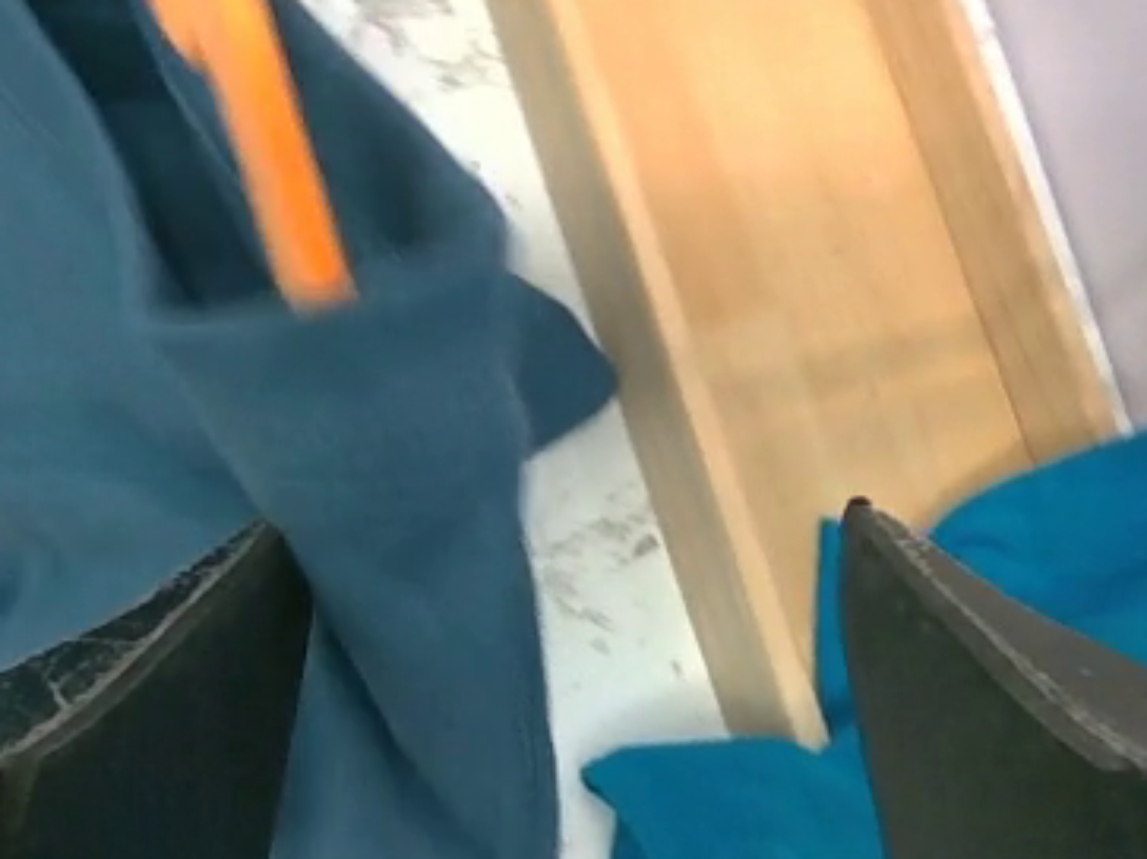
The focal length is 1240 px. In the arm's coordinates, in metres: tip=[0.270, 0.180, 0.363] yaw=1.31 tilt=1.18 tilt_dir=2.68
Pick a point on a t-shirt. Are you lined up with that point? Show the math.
T-shirt: at (248, 408)
Where the gripper would land if lowered straight down: (162, 670)
Gap right in the picture ≈ -0.040 m (measured parallel to the ground, though from here the point appears right of the landing spot)
Gap up in the picture ≈ 0.011 m
Picture right, in the arm's axes = (cos(yaw), sin(yaw)) = (cos(1.31), sin(1.31)) = (0.258, 0.966)
Picture up, in the arm's axes = (-sin(yaw), cos(yaw)) = (-0.966, 0.258)
Move = gap right · picture right + gap up · picture up = -0.040 · (0.258, 0.966) + 0.011 · (-0.966, 0.258) = (-0.021, -0.036) m
Target = tip + move = (0.270, 0.180) + (-0.021, -0.036) = (0.249, 0.144) m
Distance to move = √((-0.021)² + (-0.036)²) = 0.042 m
Lined up (within 0.02 m)? 0.042 ≥ 0.02, so no
